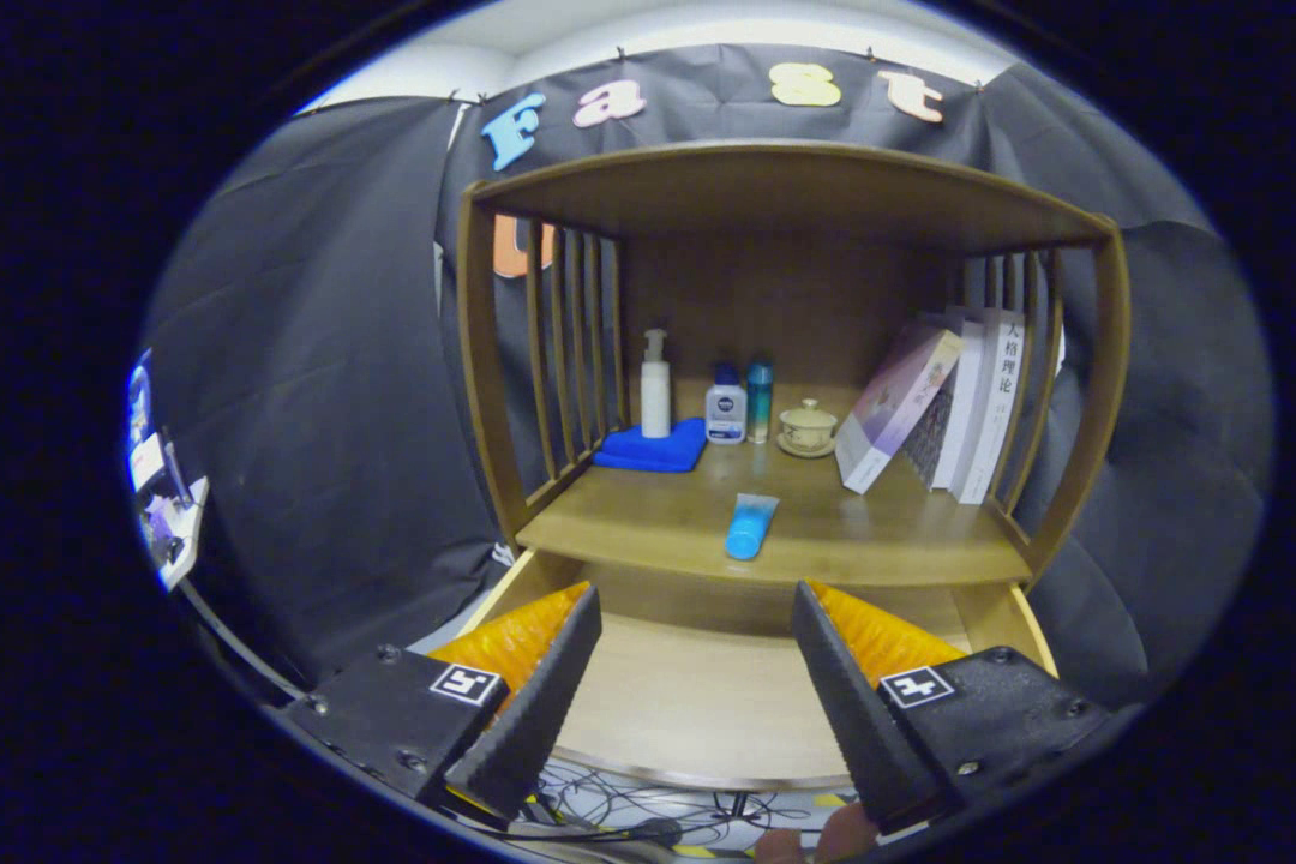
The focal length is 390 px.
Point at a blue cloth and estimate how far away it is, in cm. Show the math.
Position in the image: (629, 451)
Endpoints: (603, 445), (703, 445)
Apparent span = 703 - 603 = 100 px
Real span ≈ 14.5 cm
Distance from the camera = focal length · real span / apparent span = 390 · 14.5 / 100 = 56.5 cm
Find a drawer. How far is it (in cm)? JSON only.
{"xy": [693, 715], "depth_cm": 26.2}
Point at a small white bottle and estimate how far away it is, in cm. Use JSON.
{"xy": [655, 370], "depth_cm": 57.0}
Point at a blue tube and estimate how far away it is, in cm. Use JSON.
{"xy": [757, 505], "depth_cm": 39.6}
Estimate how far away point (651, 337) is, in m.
0.57
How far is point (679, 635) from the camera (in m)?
0.37
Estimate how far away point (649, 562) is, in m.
0.33
